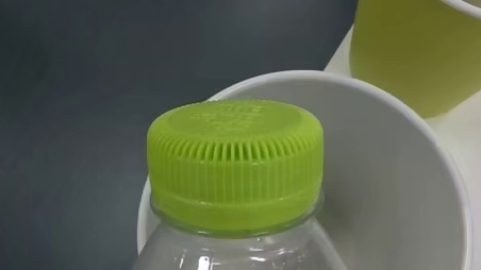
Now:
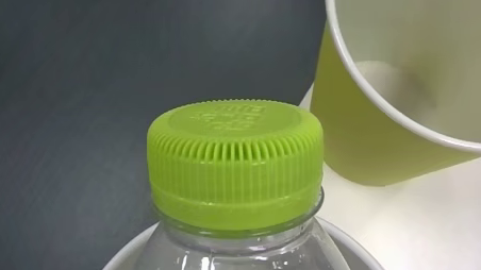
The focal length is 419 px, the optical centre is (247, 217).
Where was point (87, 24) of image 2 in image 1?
[128, 14]
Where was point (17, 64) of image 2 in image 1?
[63, 52]
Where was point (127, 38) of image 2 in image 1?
[165, 26]
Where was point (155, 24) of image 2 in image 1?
[193, 12]
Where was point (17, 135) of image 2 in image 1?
[63, 118]
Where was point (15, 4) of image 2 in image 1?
out of view
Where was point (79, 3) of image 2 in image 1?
out of view
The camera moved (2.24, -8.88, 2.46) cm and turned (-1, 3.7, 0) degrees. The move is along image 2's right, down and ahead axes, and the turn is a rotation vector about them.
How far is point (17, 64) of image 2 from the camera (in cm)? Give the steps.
Match in image 1: (63, 52)
Lens distortion: small
Without the rotation = (63, 52) rotated by (1, -3.7, 0) degrees = (28, 38)
Parallax in y = 38 - 64 = -26 px
Pixels from centre = 38 - 217 = -179 px
Depth = (focal length · move down - pixels from centre · move ahead) / parallax = (419 · (-8.88) - (-179) · 2.46) / (-26) = (-3720.72 - (-440.34)) / (-26) = -3280.38 / (-26) = 126.2 cm
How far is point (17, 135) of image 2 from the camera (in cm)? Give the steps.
Match in image 1: (63, 118)
Lens distortion: small
Without the rotation = (63, 118) rotated by (1, -3.7, 0) degrees = (29, 107)
Parallax in y = 107 - 135 = -28 px
Pixels from centre = 107 - 217 = -110 px
Depth = (focal length · move down - pixels from centre · move ahead) / parallax = (419 · (-8.88) - (-110) · 2.46) / (-28) = (-3720.72 - (-270.6)) / (-28) = -3450.12 / (-28) = 123.2 cm
